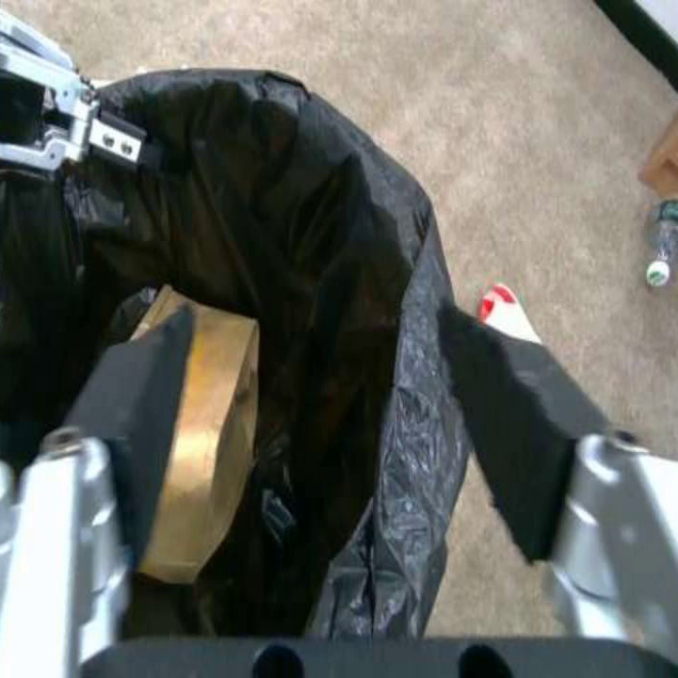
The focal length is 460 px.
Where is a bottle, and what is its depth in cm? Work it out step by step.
Pixel: (669, 217)
Edge pixels: (667, 282), (670, 197)
Size in pixels = sqrt((670 - 667)^2 + (282 - 197)^2) = 85 px
True size: about 15.2 cm
Distance = focal length * true size / size in pixels = 460 * 15.2 / 85 = 82.3 cm
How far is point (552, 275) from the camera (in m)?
0.833
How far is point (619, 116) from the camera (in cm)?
102.4
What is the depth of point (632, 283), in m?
0.870
